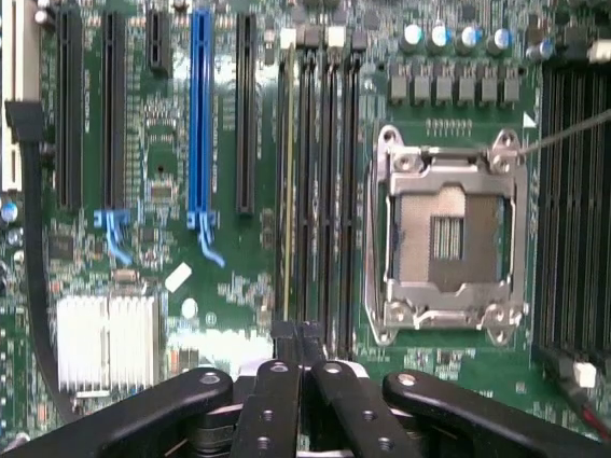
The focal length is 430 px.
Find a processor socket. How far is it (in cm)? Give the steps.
Pixel: (446, 207)
Edge pixels: (444, 327), (446, 147)
Apparent span = √((446 − 444)² + (327 − 147)²) = 180 px
True span ≈ 8.4 cm
Distance from the camera = focal length × true span ÷ apparent span = 430 × 8.4 ÷ 180 = 20.1 cm
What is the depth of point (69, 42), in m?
0.19
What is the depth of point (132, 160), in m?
0.20
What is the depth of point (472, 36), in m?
0.19
